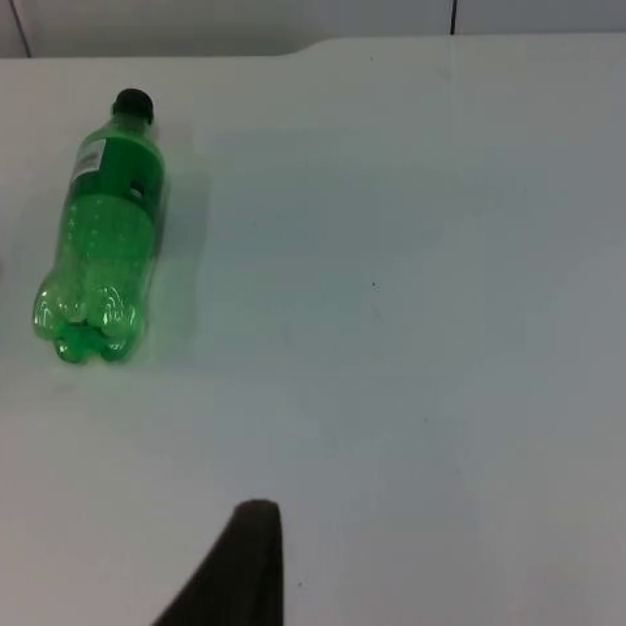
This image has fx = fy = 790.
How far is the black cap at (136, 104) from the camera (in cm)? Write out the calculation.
True size ≈ 2.9 cm
Endpoints: (116, 99), (153, 109)
Size in the image = √((153 − 116)² + (109 − 99)²) = 38 px
Distance = focal length × true size / size in the image = 790 × 2.9 / 38 = 60.3 cm
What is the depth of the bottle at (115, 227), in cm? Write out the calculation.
True size ≈ 6.1 cm
Endpoints: (61, 218), (157, 234)
Size in the image = √((157 − 61)² + (234 − 218)²) = 97 px
Distance = focal length × true size / size in the image = 790 × 6.1 / 97 = 49.7 cm
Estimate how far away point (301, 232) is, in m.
0.56
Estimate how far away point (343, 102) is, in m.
0.66
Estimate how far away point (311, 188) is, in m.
0.59
